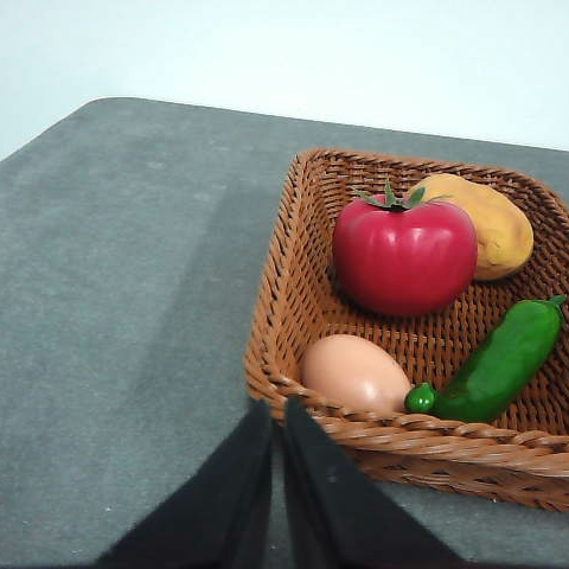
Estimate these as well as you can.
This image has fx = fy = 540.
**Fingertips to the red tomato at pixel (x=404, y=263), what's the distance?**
I'd put it at 0.194 m.

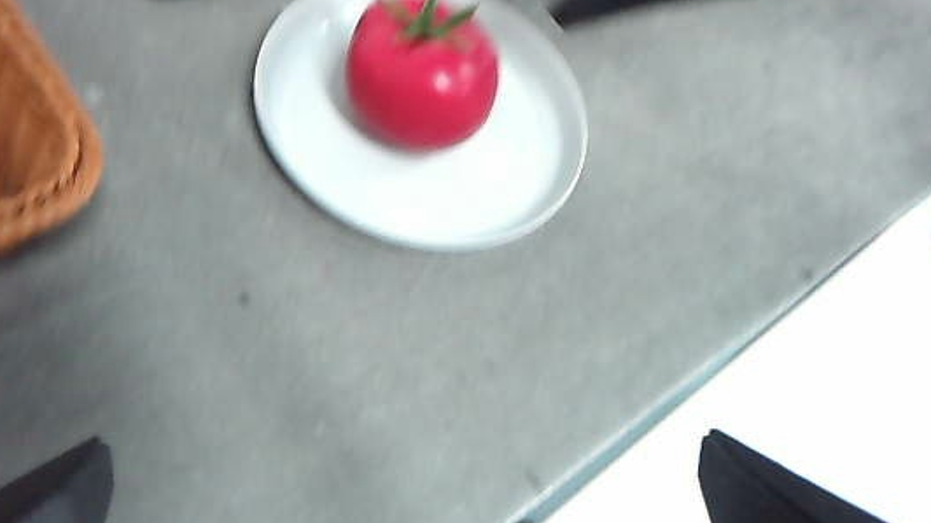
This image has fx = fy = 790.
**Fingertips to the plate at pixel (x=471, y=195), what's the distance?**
I'd put it at 0.314 m.

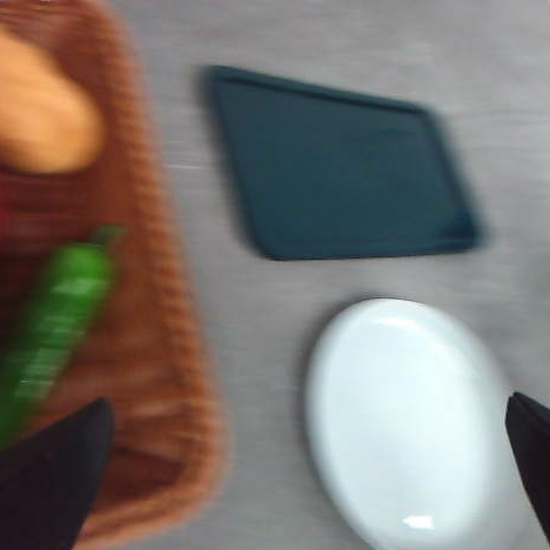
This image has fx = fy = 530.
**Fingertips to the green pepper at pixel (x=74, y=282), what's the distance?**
I'd put it at 0.193 m.

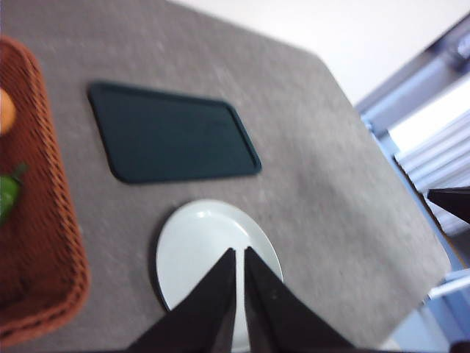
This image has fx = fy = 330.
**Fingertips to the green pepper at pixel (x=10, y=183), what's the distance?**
I'd put it at 0.259 m.

